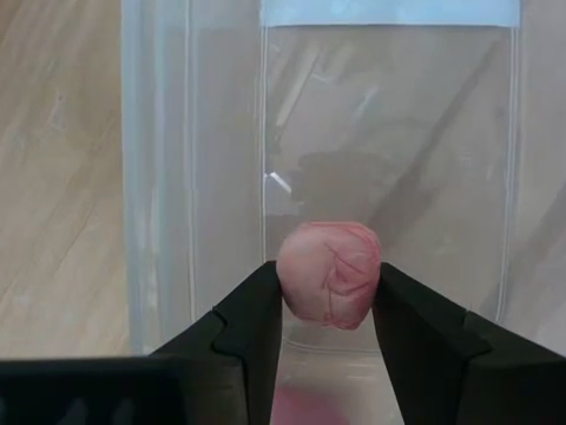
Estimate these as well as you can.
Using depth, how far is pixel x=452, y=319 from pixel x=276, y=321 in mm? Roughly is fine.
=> Looks like 39 mm.
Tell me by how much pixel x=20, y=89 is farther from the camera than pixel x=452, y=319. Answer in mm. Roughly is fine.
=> That's about 65 mm.
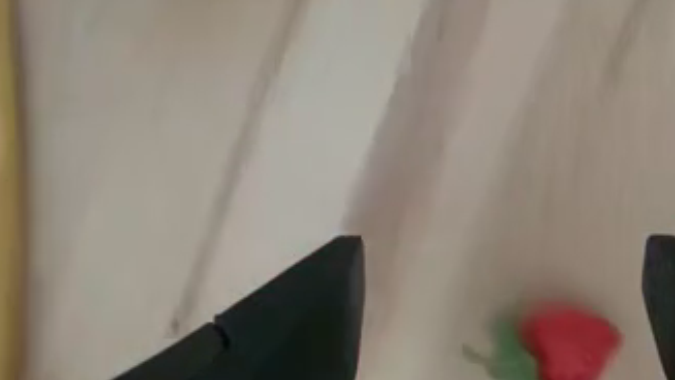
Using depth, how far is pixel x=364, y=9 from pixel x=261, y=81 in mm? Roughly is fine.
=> Looks like 46 mm.
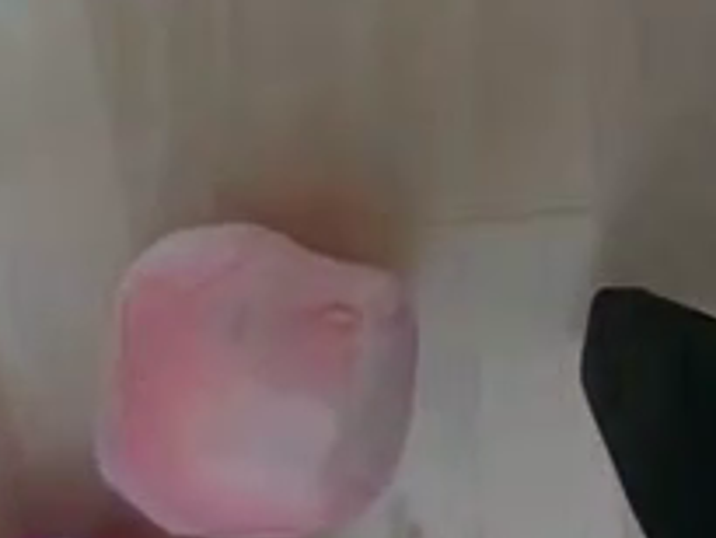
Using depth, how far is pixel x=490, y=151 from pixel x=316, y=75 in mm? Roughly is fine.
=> Looks like 18 mm.
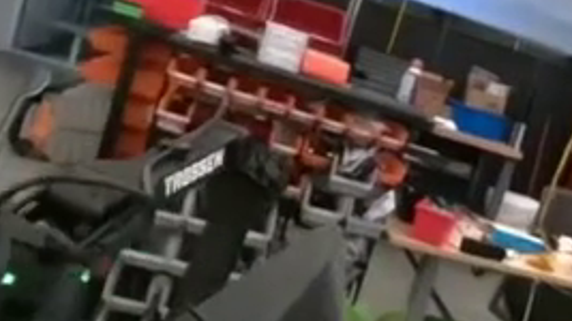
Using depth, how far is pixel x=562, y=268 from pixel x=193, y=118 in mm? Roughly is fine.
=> Looks like 1480 mm.
